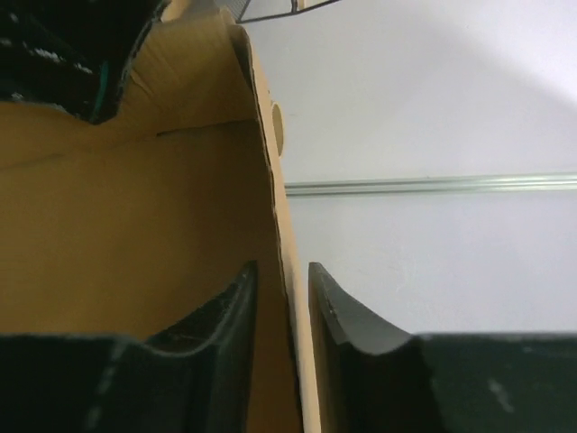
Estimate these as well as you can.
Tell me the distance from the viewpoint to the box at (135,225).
18.9 centimeters
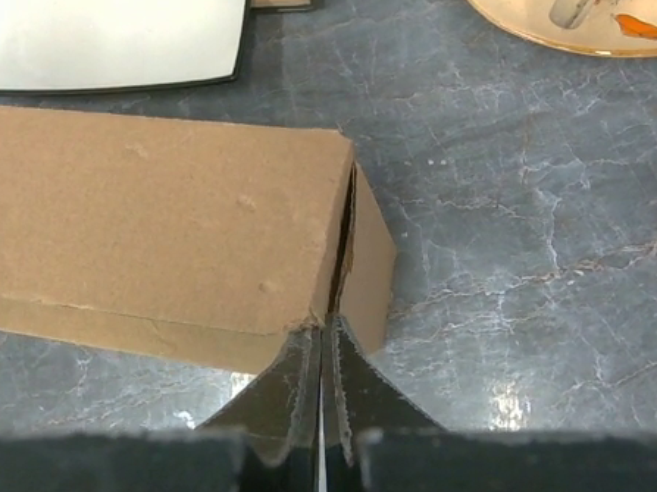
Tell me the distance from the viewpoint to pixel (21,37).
36.0 centimeters
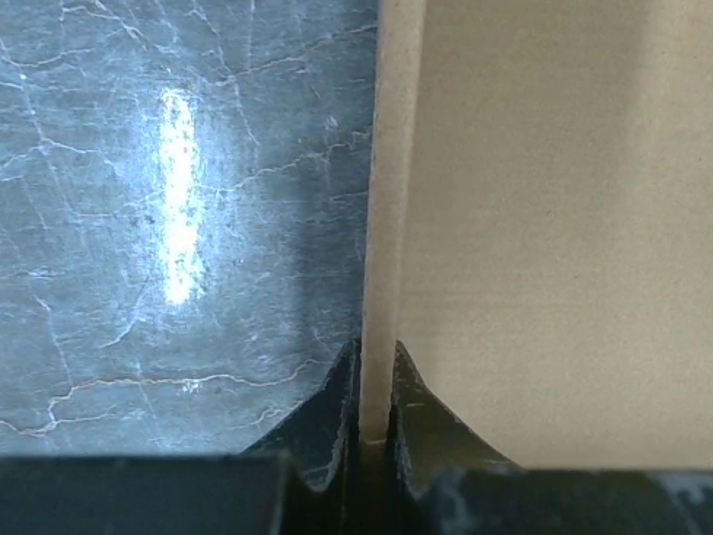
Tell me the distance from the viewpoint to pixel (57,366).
15.1 centimeters
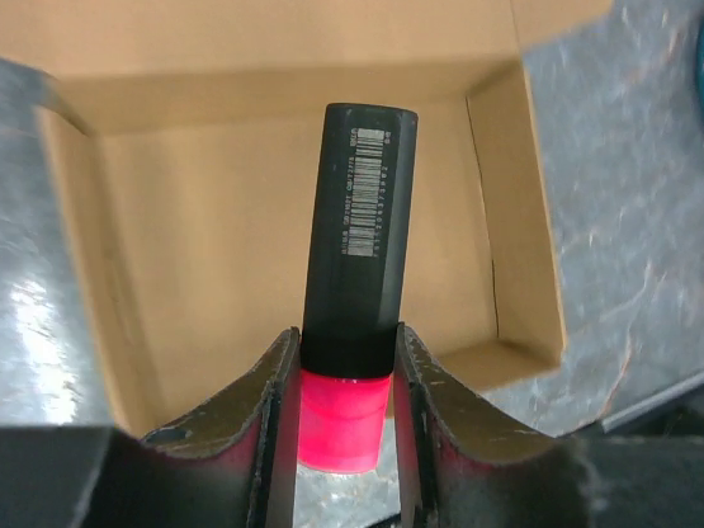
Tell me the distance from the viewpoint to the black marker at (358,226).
13.1 centimeters
